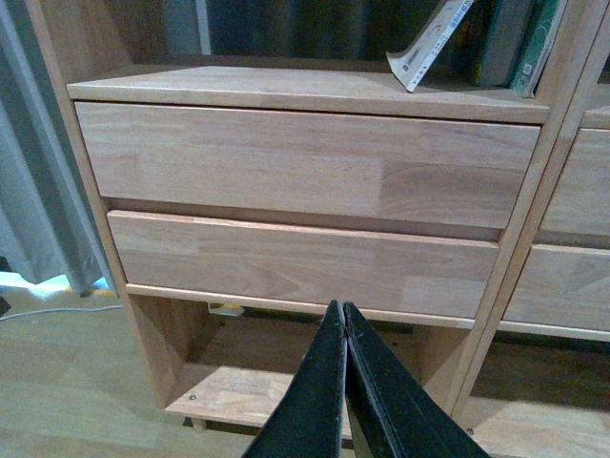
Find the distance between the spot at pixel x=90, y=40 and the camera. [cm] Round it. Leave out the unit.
49
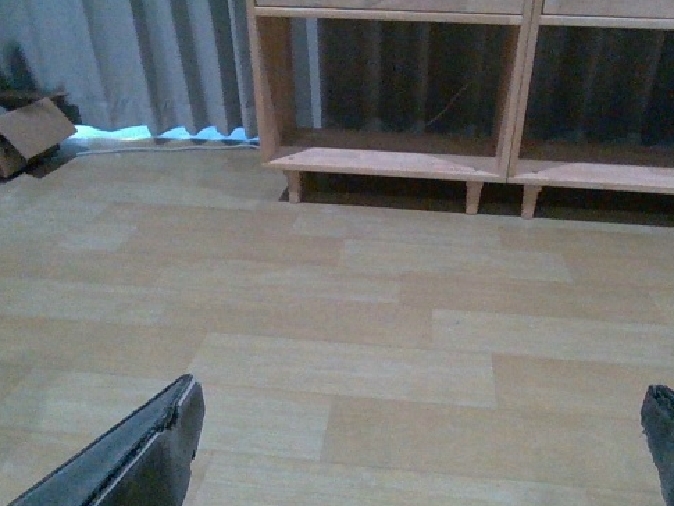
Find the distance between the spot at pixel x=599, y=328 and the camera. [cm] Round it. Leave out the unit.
95
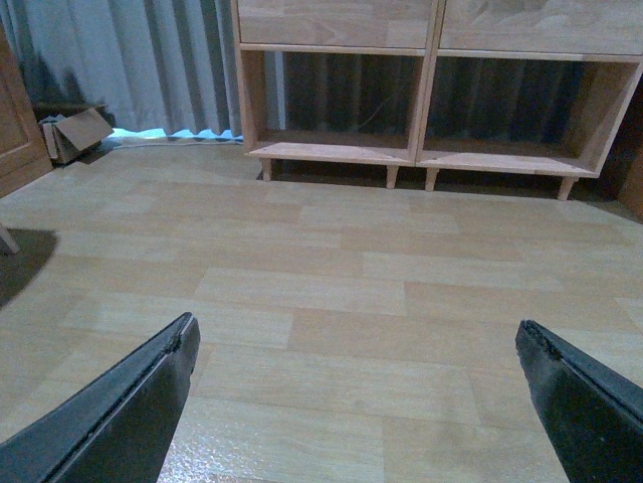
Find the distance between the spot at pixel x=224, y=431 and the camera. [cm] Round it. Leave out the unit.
63
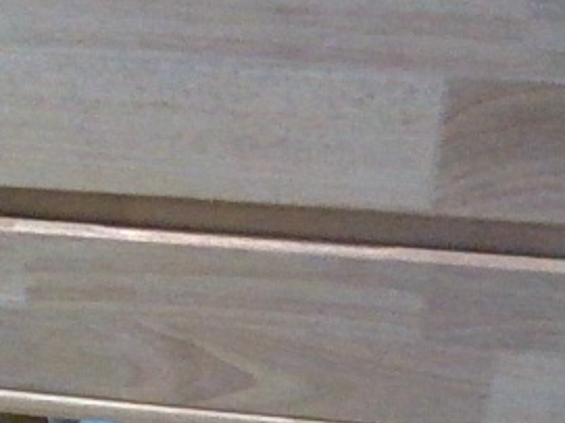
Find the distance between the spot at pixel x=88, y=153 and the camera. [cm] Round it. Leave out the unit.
48
